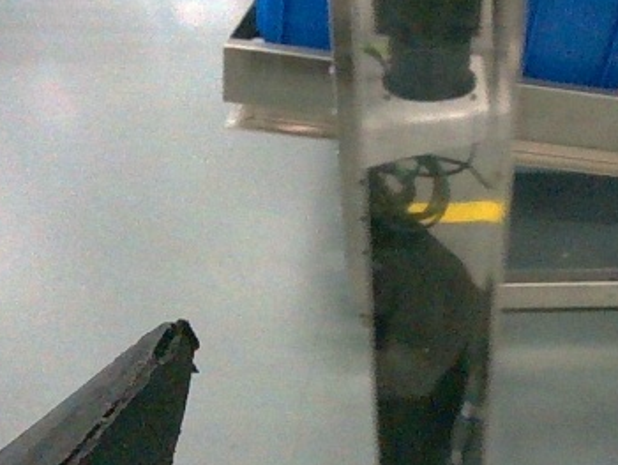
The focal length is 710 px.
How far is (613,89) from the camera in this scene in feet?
2.720

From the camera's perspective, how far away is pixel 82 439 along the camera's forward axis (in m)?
0.082

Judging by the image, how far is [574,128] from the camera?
81.7cm

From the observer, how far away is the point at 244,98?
2.746ft

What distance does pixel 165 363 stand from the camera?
0.097 metres

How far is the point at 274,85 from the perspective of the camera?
82.3 cm

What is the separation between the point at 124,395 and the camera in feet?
0.291

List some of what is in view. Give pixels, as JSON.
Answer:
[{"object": "steel rack post", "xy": [424, 184]}]
